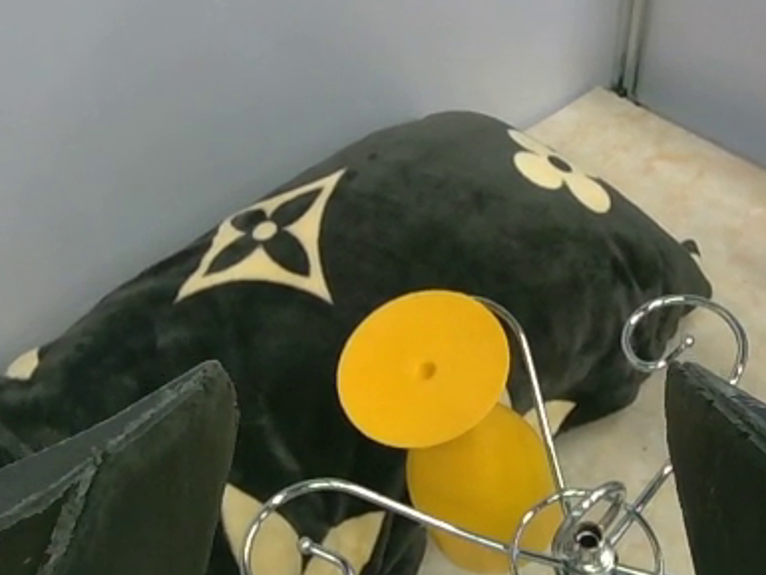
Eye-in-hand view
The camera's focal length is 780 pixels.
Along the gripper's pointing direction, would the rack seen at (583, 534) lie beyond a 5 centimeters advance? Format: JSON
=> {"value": false}
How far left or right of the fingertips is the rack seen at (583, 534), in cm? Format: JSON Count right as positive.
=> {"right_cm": 4.9}
